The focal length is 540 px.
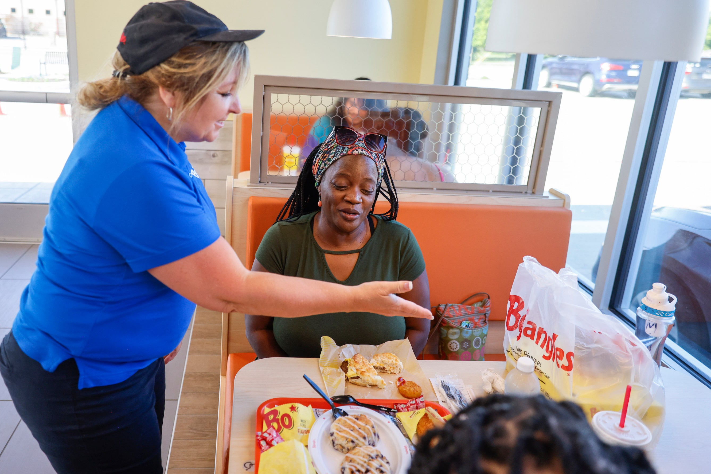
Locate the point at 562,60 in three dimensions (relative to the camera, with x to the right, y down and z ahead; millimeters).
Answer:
(1120, -953, 2900)

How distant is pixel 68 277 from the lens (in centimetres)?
101

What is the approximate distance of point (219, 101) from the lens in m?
1.03

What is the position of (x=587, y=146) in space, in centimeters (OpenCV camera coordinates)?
(118, -46, 273)

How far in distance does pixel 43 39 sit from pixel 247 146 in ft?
6.97

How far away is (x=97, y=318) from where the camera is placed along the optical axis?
1024 millimetres

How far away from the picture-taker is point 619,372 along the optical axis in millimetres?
1053

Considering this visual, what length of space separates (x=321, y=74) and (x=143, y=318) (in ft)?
11.8

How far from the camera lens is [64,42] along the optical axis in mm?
4028

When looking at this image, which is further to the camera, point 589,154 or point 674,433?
point 589,154

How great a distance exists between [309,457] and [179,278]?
399 mm

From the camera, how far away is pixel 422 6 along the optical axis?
4.28 meters

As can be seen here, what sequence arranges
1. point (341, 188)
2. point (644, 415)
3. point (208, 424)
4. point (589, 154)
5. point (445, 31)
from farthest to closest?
point (445, 31) > point (589, 154) > point (208, 424) > point (341, 188) > point (644, 415)

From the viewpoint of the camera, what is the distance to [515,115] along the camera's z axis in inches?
79.0

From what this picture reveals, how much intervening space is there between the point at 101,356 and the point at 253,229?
0.80m

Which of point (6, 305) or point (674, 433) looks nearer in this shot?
point (674, 433)

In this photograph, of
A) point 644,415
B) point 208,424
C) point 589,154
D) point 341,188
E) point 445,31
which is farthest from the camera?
point 445,31

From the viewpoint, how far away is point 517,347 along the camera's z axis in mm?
1215

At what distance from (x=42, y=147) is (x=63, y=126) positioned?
0.77 ft

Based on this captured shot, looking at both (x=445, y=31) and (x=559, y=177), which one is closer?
(x=559, y=177)

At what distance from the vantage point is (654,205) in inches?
86.5

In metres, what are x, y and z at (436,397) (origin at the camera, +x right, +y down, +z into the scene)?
(0.18, 0.36, 1.22)

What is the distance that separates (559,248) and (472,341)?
0.49m
